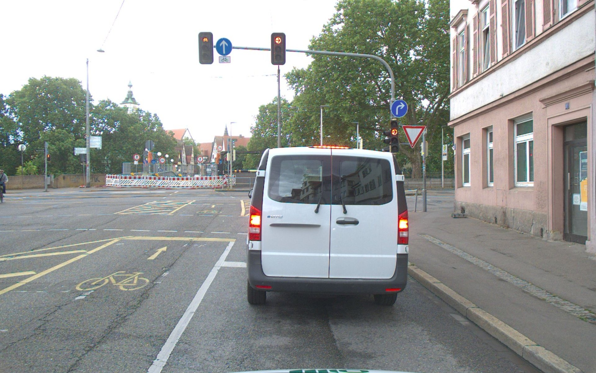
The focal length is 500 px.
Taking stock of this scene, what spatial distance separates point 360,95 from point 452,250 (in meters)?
32.6

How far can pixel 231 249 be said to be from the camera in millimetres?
10485

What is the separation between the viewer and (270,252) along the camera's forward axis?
5415 millimetres

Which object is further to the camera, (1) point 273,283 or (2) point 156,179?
(2) point 156,179

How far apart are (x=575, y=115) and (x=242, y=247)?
297 inches

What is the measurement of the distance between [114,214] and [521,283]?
14.8m

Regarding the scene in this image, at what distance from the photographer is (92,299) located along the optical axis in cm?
624

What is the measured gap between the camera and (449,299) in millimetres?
6533

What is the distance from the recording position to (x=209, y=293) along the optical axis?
6666mm

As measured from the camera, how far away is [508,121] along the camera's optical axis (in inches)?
555

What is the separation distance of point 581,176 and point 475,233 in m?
3.02

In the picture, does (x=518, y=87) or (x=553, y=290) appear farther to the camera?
(x=518, y=87)

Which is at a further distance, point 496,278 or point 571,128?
point 571,128

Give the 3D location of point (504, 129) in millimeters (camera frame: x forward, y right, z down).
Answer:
(14453, 5814, -1487)

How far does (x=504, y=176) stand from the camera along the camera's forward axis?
14.5 meters

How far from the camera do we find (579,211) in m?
11.5

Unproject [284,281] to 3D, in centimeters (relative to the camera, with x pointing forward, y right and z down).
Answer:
(534, -19, 99)

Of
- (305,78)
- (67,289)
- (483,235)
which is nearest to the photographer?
(67,289)

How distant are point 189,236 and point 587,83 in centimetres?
927

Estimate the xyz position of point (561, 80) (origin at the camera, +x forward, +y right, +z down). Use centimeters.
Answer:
(1103, 569, -215)

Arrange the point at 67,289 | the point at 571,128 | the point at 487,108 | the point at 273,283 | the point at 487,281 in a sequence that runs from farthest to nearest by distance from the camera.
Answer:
the point at 487,108
the point at 571,128
the point at 487,281
the point at 67,289
the point at 273,283

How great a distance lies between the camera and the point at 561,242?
11.1 metres

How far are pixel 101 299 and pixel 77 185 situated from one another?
44878 millimetres
